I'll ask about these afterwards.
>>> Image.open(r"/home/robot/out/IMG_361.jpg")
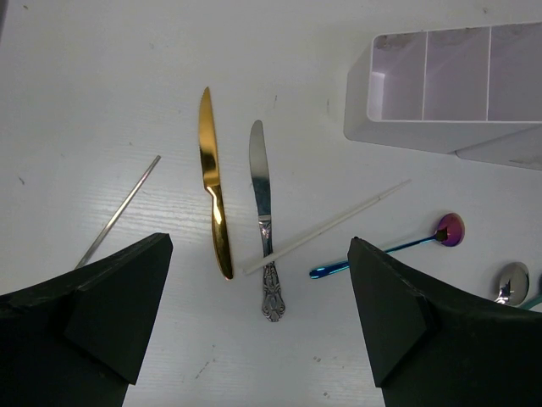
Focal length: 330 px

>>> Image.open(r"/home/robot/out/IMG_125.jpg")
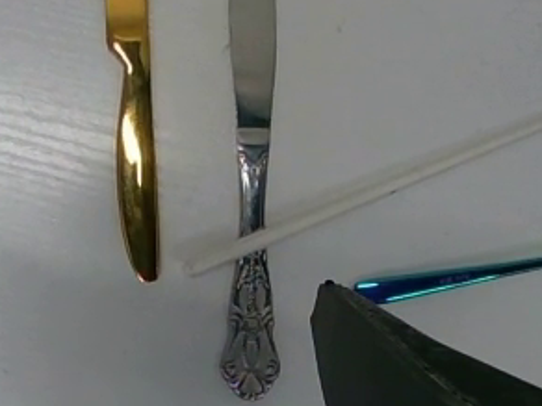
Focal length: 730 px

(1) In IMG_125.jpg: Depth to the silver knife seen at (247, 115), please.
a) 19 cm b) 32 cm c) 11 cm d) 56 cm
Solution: b
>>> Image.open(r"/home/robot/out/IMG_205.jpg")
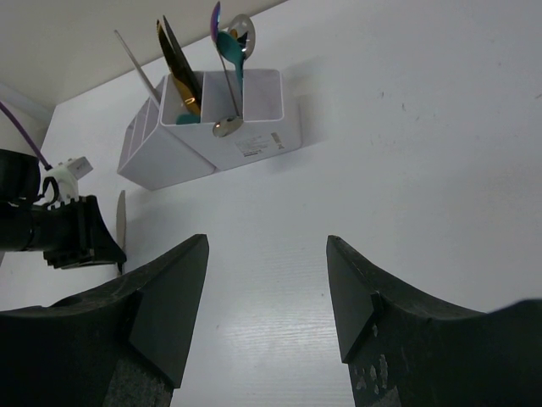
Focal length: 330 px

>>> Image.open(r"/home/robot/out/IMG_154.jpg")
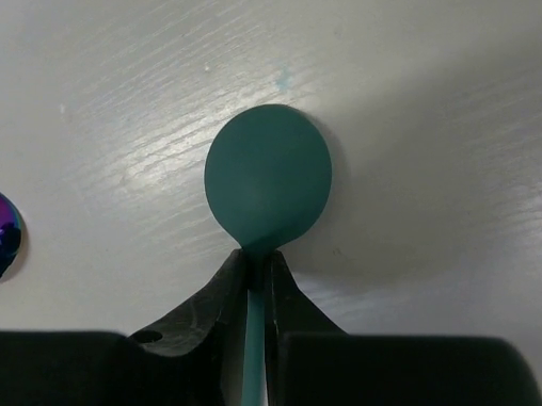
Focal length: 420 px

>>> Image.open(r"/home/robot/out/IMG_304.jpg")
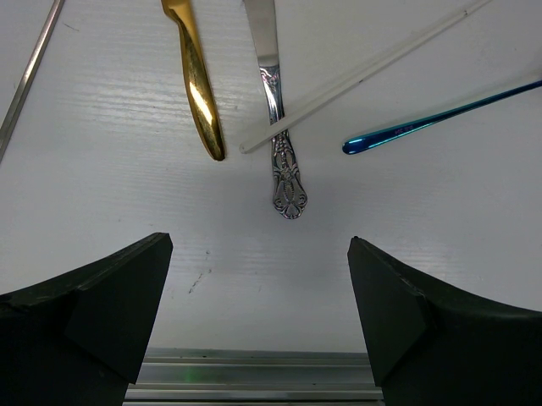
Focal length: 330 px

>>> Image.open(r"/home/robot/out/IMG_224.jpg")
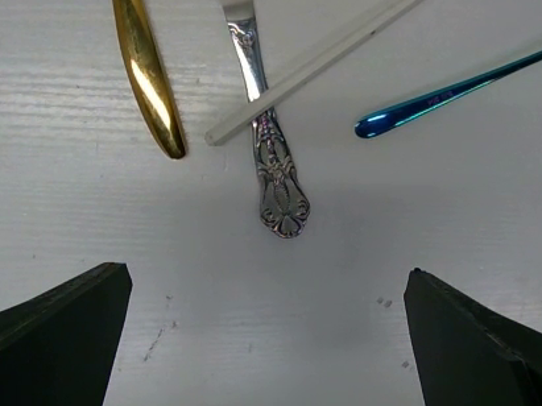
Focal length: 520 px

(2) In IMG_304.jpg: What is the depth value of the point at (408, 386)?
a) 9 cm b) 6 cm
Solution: a
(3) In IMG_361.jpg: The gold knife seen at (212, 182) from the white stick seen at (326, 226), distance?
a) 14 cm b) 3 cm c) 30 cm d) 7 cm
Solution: a
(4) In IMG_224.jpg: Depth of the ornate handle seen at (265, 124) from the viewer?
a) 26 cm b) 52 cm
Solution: a
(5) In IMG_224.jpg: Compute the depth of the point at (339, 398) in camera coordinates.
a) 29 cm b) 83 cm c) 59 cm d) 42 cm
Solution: a
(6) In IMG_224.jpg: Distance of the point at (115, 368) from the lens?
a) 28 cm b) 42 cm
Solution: a
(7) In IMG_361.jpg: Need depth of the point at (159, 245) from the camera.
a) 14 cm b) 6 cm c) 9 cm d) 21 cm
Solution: a
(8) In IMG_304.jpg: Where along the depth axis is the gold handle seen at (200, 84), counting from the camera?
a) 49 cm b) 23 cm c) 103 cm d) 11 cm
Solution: b
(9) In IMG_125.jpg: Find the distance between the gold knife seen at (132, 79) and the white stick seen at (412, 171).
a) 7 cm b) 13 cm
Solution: b
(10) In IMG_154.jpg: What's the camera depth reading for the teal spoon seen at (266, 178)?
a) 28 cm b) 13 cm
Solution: b
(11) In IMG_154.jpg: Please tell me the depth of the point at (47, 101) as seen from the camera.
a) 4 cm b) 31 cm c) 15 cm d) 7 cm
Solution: c
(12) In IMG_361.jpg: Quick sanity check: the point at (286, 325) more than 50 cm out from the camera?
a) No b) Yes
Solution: a
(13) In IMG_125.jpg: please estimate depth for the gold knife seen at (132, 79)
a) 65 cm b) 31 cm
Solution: b
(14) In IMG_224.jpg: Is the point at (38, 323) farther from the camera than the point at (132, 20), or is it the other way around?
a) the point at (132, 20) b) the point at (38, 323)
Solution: a
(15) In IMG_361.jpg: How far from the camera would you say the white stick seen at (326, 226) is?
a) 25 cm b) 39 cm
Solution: b
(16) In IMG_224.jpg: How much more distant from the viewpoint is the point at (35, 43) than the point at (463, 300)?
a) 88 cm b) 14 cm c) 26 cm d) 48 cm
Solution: b
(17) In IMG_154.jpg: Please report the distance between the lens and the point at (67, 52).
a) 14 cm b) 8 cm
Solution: a
